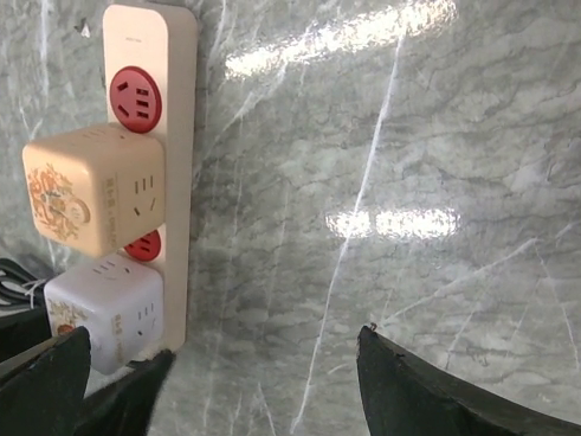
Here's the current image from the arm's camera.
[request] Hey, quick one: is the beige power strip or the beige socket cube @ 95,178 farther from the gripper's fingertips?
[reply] the beige power strip
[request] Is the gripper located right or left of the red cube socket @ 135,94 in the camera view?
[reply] right
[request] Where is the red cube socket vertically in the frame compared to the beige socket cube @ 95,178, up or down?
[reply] up
